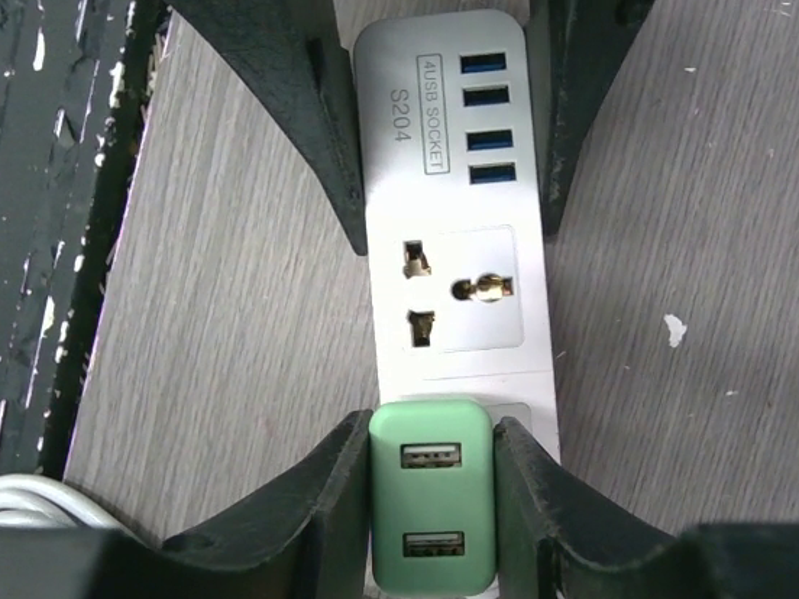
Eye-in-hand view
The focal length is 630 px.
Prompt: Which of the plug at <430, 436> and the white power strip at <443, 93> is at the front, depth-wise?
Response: plug

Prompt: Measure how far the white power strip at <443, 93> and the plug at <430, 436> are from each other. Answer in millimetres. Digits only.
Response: 100

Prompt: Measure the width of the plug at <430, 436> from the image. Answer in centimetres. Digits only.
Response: 2.4

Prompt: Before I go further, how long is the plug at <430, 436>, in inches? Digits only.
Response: 1.5

